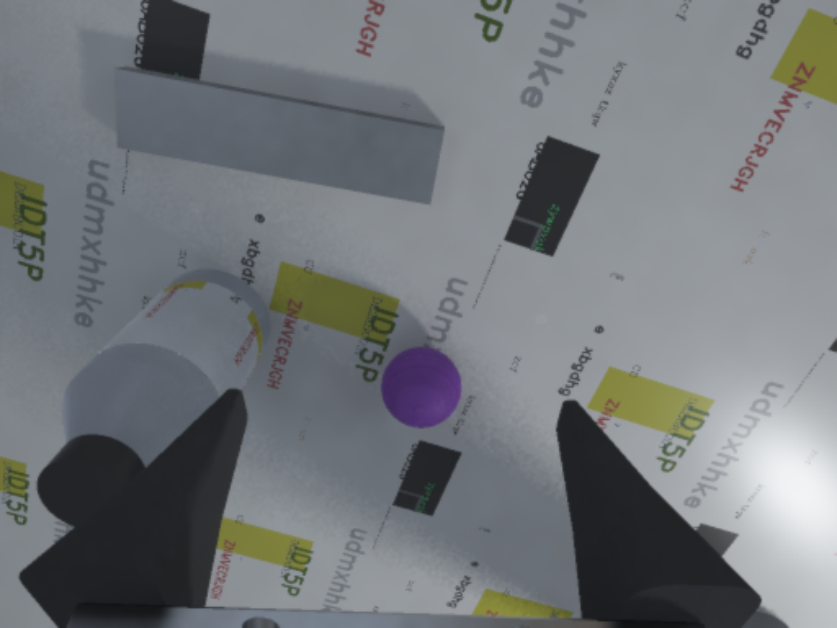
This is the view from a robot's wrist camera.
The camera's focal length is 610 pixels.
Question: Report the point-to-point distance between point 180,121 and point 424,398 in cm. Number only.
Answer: 16.0

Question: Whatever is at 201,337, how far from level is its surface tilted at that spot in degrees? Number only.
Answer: 90

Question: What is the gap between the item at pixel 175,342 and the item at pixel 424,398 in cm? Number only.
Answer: 6.1

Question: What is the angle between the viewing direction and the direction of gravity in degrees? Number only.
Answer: 26

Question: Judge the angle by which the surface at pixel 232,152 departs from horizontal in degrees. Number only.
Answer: 0

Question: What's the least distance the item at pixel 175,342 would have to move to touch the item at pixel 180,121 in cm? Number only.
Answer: 5.4

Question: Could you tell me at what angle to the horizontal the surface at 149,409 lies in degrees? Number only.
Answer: 59

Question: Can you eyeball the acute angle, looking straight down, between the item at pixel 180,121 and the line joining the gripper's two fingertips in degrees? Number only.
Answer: 8

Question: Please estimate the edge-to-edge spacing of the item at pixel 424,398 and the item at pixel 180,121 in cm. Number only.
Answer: 7.0

